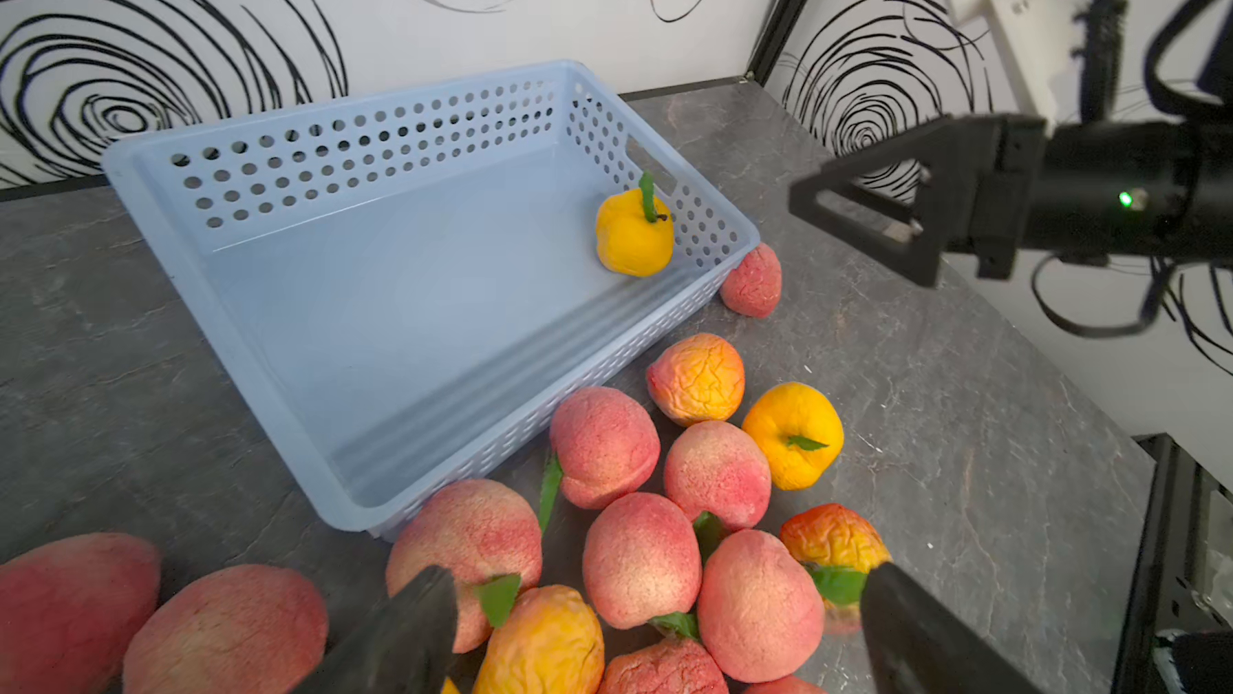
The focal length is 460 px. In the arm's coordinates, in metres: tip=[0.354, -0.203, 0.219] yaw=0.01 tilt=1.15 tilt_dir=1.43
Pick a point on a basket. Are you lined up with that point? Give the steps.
Basket: pixel (373, 235)
Spot straight below the gripper: (550, 648)
Error right in the picture ~ -0.164 m
Error up in the picture ~ 0.253 m
Picture right, in the arm's axes = (cos(yaw), sin(yaw)) = (cos(0.01), sin(0.01)) = (1.000, 0.010)
Picture up, in the arm's axes = (-sin(yaw), cos(yaw)) = (-0.010, 1.000)
Move = error right * picture right + error up * picture up = -0.164 * (1.000, 0.010) + 0.253 * (-0.010, 1.000) = (-0.167, 0.251) m
New position = tip + move = (0.354, -0.203) + (-0.167, 0.251) = (0.187, 0.048) m
Distance to move = sqrt((-0.167)**2 + 0.251**2) = 0.301 m
Lined up (within 0.02 m)? 0.301 >= 0.02, so no
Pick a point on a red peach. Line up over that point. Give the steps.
Red peach: pixel (640, 553)
Spot straight below the gripper: (550, 648)
Error right in the picture ~ 0.039 m
Error up in the picture ~ 0.039 m
Picture right, in the arm's axes = (cos(yaw), sin(yaw)) = (cos(0.01), sin(0.01)) = (1.000, 0.010)
Picture up, in the arm's axes = (-sin(yaw), cos(yaw)) = (-0.010, 1.000)
Move = error right * picture right + error up * picture up = 0.039 * (1.000, 0.010) + 0.039 * (-0.010, 1.000) = (0.039, 0.039) m
New position = tip + move = (0.354, -0.203) + (0.039, 0.039) = (0.393, -0.164) m
Distance to move = sqrt(0.039**2 + 0.039**2) = 0.055 m
Lined up to begin with (within 0.02 m)? 0.055 >= 0.02, so no
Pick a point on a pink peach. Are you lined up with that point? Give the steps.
Pink peach: pixel (759, 602)
Spot straight below the gripper: (550, 648)
Error right in the picture ~ 0.103 m
Error up in the picture ~ 0.020 m
Picture right, in the arm's axes = (cos(yaw), sin(yaw)) = (cos(0.01), sin(0.01)) = (1.000, 0.010)
Picture up, in the arm's axes = (-sin(yaw), cos(yaw)) = (-0.010, 1.000)
Move = error right * picture right + error up * picture up = 0.103 * (1.000, 0.010) + 0.020 * (-0.010, 1.000) = (0.103, 0.021) m
New position = tip + move = (0.354, -0.203) + (0.103, 0.021) = (0.457, -0.182) m
Distance to move = sqrt(0.103**2 + 0.021**2) = 0.105 m
Lined up (within 0.02 m)? 0.105 >= 0.02, so no
